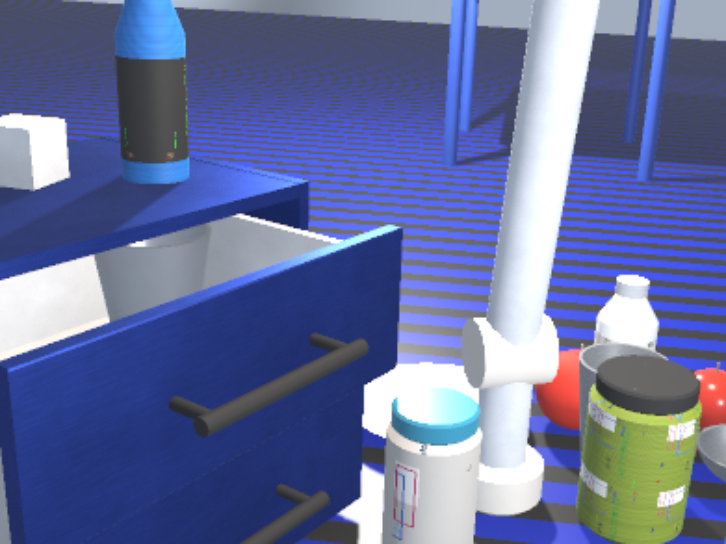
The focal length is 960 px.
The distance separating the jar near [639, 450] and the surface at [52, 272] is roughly 440 millimeters.
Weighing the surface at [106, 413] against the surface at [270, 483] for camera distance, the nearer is the surface at [106, 413].
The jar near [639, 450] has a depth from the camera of 674 millimeters.
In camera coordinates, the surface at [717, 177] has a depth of 1882 millimeters.
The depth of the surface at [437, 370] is 951 millimeters.
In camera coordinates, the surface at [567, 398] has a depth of 842 millimeters.
